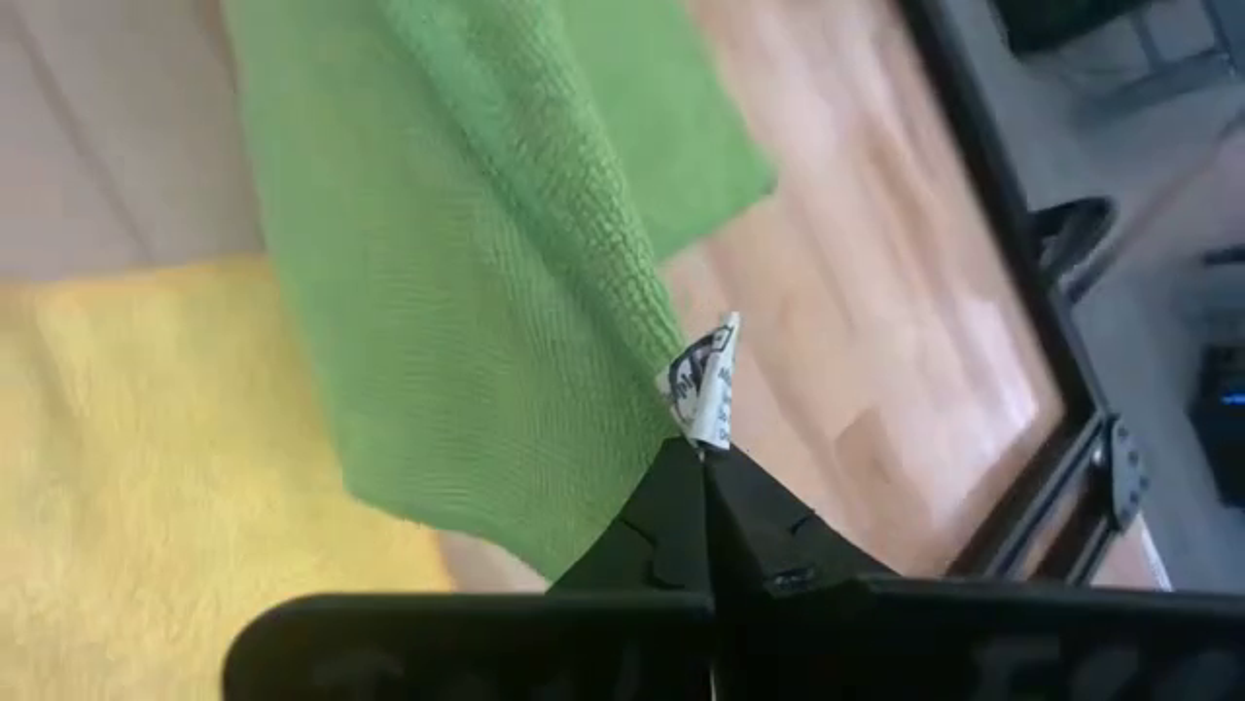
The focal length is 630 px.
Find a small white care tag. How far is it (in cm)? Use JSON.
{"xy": [693, 382], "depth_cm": 10.8}
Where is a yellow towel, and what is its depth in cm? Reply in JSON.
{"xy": [183, 518], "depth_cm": 18.2}
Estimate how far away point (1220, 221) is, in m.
3.10
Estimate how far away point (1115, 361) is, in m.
2.35
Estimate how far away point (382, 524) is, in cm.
20.9
